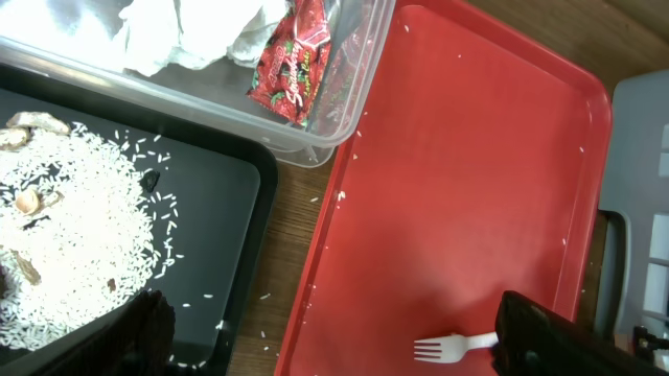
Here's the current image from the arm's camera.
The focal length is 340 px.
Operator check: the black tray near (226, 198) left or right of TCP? left
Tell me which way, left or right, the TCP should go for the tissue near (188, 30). left
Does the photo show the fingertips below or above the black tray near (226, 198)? below
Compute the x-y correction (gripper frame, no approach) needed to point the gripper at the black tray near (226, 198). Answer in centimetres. 8.6 cm to the left, then 5.3 cm down
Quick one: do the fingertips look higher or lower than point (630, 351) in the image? higher
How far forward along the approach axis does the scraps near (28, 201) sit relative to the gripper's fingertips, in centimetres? roughly 12.8 cm
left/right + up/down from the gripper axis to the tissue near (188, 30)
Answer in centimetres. 10.3 cm to the left, then 6.8 cm up
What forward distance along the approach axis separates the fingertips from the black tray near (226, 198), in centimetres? roughly 16.7 cm
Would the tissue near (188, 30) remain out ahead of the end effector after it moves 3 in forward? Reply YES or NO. YES
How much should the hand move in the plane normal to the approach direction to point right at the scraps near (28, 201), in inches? 8.1 in to the left, then 1.3 in down
